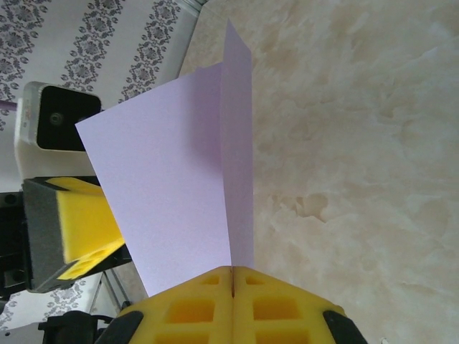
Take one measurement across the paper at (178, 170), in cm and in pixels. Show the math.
Real size ≈ 6.9 cm
Endpoints: (108, 200), (251, 140)
Size in pixels = √((251 − 108)² + (200 − 140)²) = 155 px
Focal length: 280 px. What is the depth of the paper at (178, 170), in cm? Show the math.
Distance from the camera = focal length × real size / size in pixels = 280 × 6.9 / 155 = 12.5 cm
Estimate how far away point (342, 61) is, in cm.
30.6
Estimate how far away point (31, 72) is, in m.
0.61
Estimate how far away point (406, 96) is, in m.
0.24
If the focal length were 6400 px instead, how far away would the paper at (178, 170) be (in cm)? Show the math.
Distance from the camera = focal length × real size / size in pixels = 6400 × 6.9 / 155 = 284.9 cm
